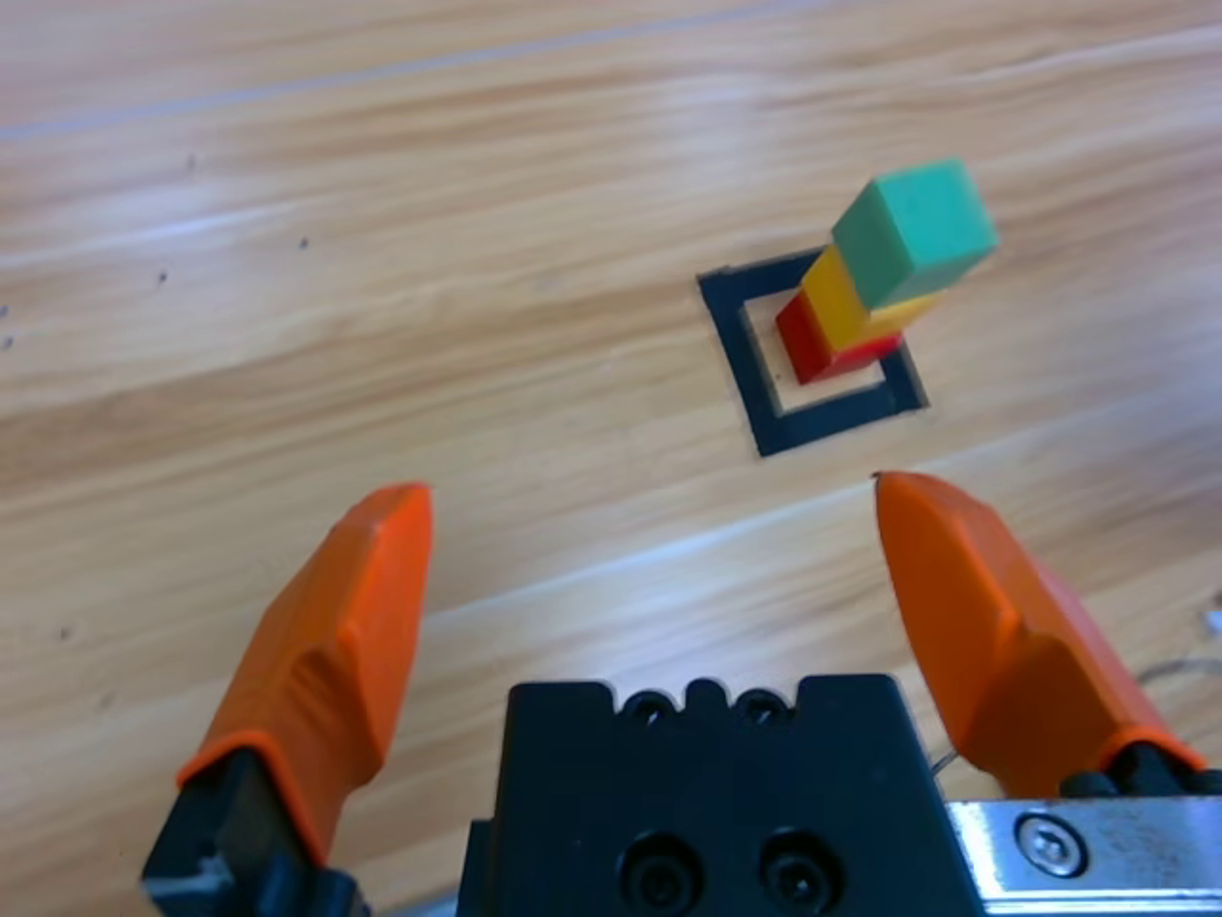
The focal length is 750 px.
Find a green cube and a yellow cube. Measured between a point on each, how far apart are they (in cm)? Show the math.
Green cube: at (913, 230), depth ~ 28.3 cm
Yellow cube: at (846, 323), depth ~ 33.1 cm
Difference in the image plane ~ 2.8 cm
Depth difference = 33.1 - 28.3 = 4.8 cm
Straight-line distance = sqrt(difference in the image plane**2 + depth difference**2) = sqrt(2.8**2 + 4.8**2) = 5.6 cm
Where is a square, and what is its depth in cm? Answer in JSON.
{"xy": [778, 428], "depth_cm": 38.6}
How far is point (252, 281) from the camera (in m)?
0.36
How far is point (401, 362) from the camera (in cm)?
36.5
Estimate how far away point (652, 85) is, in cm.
42.0
